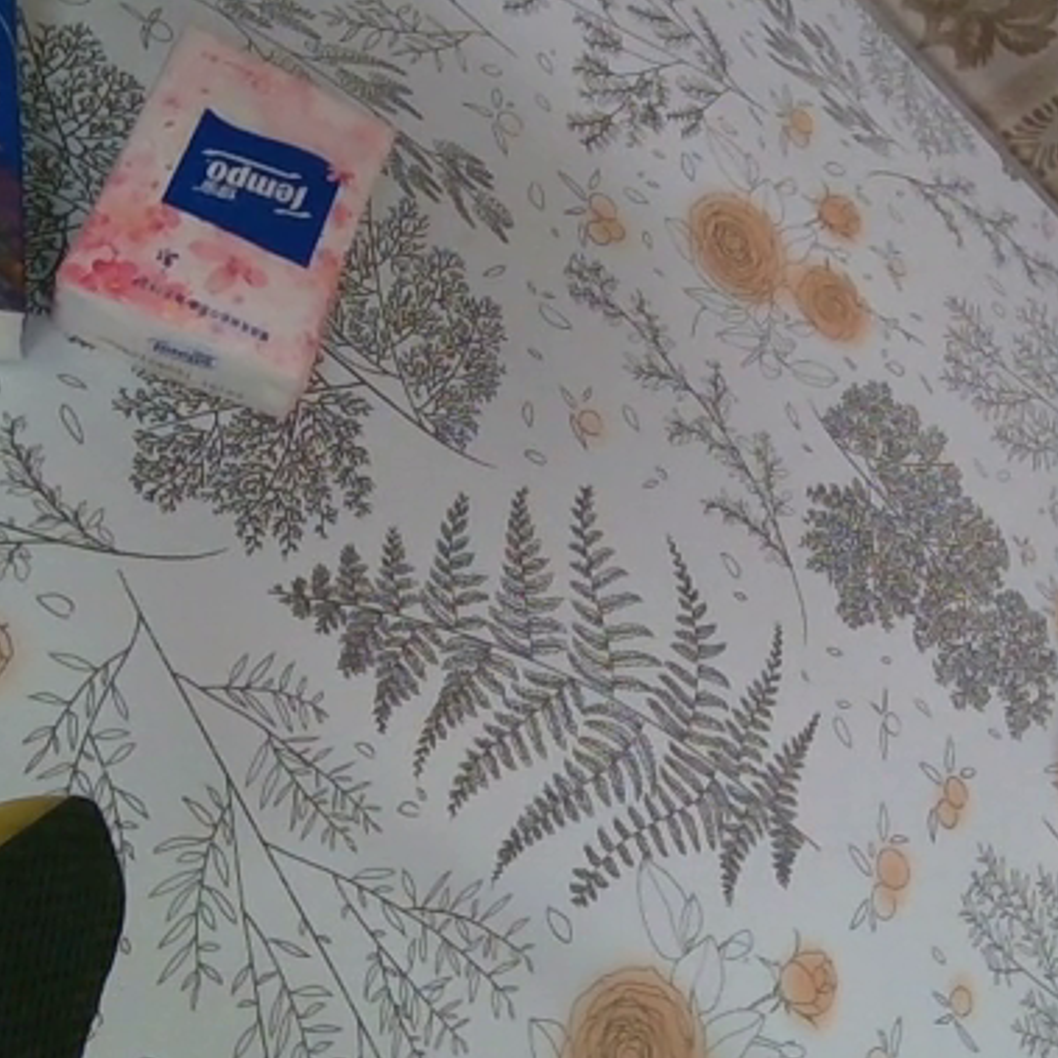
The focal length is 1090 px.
Q: is the pink tissue packet less than 30 millimetres across
Yes or no?
A: no
Q: camera fixed. does the pink tissue packet move left or right to get centred horizontally?
A: right
